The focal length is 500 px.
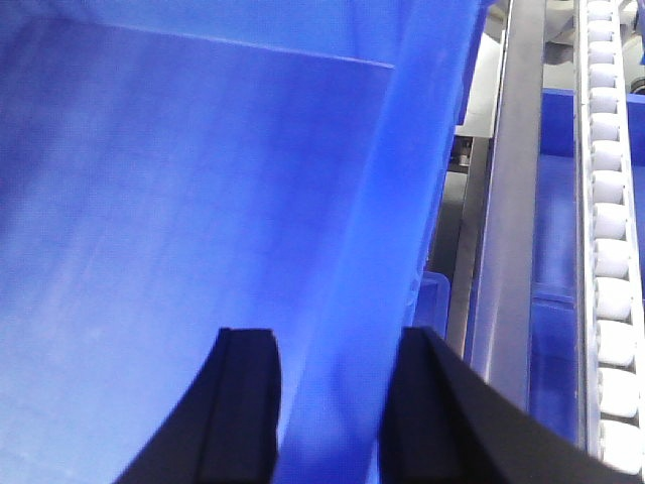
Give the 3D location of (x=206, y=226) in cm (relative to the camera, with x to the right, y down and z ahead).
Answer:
(-6.4, 0.2, 27.8)

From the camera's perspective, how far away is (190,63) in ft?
1.08

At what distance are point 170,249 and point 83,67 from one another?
15.9 cm

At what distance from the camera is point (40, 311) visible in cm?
28.5

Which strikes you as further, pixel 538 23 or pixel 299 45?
pixel 538 23

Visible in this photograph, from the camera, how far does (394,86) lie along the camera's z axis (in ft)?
0.54

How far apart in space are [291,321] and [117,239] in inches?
4.39

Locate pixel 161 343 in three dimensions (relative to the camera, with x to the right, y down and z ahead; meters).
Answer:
(-0.084, 0.063, 0.262)

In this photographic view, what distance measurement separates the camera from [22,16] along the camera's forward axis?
36.6cm

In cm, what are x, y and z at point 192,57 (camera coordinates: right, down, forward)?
(-8.5, -10.9, 33.1)

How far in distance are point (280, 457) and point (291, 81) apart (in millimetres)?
255

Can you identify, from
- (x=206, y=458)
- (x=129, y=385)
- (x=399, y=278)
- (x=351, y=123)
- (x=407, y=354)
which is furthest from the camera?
(x=351, y=123)

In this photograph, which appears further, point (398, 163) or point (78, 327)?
point (78, 327)

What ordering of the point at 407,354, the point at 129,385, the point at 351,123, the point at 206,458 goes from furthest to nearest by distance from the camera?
the point at 351,123 > the point at 129,385 > the point at 407,354 > the point at 206,458

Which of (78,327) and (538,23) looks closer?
(78,327)

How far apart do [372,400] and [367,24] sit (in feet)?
0.82

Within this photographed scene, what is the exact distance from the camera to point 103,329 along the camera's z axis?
267mm

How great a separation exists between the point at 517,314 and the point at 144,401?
229mm

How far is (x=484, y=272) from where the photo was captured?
1.144 feet

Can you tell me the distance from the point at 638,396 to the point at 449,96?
0.802 feet

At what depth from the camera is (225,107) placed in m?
0.30

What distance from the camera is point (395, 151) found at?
0.15 meters

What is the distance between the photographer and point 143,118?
1.041 ft
